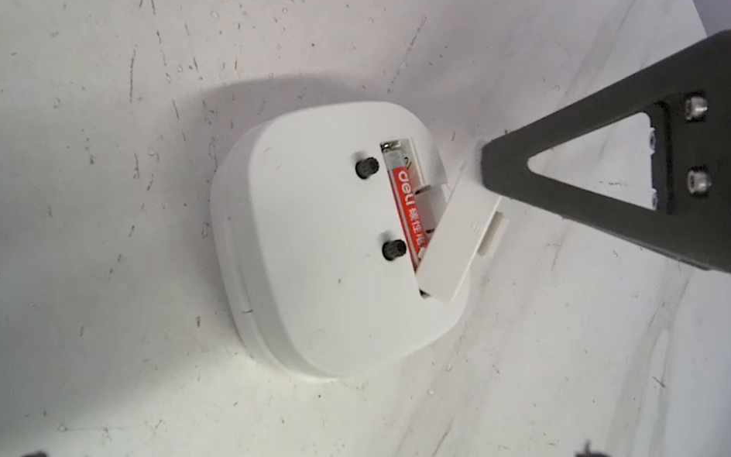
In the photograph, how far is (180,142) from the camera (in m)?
0.193

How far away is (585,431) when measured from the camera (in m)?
0.297

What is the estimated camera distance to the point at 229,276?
18.1 centimetres

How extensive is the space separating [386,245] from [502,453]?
0.426ft

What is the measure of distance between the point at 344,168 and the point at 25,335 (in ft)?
0.376

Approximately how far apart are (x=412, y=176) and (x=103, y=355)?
0.411 ft

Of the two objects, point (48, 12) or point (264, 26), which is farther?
point (264, 26)

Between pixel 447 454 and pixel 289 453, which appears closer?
pixel 289 453

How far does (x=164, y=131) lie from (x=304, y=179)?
6.0 cm

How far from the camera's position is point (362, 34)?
253 millimetres

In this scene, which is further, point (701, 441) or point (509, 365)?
point (701, 441)

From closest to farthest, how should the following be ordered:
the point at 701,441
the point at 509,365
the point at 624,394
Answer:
the point at 509,365 → the point at 624,394 → the point at 701,441

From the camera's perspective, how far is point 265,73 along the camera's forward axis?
21.8 centimetres

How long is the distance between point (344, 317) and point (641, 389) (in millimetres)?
237

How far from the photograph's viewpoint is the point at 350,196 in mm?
186

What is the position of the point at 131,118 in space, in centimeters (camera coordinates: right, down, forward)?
(-8.7, -3.8, 18.3)

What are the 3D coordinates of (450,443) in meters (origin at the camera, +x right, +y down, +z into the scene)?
(0.036, 0.089, 0.245)

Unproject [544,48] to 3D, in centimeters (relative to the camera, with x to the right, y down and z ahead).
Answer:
(11.3, -10.9, 33.8)

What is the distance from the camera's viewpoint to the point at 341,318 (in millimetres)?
177

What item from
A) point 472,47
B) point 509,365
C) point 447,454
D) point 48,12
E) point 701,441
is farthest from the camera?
point 701,441

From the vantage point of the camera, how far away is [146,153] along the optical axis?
185 millimetres

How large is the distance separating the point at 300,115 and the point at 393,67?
0.097 metres

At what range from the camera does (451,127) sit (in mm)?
278
